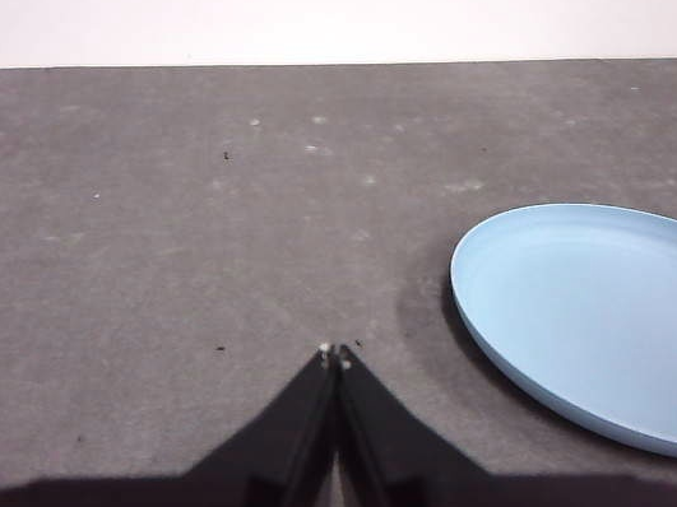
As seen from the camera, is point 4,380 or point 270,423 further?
point 4,380

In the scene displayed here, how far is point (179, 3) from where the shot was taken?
0.685 meters

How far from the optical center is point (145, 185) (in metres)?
0.452

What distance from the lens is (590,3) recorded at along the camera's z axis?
771 millimetres

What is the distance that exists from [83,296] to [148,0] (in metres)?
0.476

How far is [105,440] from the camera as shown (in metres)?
0.254

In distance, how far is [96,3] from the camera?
669 mm

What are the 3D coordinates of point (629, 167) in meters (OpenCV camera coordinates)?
(0.258, -0.077, 0.517)

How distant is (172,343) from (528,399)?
182 millimetres

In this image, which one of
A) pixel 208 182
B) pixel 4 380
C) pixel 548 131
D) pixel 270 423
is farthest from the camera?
pixel 548 131

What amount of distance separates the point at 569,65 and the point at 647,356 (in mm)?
581

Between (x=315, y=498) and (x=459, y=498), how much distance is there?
0.173 ft

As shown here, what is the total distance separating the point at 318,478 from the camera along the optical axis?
10.4 cm

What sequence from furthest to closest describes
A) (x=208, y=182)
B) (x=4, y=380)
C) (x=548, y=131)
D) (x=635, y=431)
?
(x=548, y=131) → (x=208, y=182) → (x=4, y=380) → (x=635, y=431)

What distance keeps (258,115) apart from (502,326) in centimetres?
36.7

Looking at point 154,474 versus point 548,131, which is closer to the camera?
point 154,474

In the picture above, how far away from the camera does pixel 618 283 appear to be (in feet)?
1.180

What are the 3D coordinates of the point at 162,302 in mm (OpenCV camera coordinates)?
(-101, 28, 333)

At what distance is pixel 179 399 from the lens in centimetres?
27.4

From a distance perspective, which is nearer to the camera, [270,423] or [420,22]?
[270,423]

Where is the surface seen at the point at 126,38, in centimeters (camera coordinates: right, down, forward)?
(-25.5, -25.9, 69.6)

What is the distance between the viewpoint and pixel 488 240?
0.368m

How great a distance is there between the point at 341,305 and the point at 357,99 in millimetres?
366
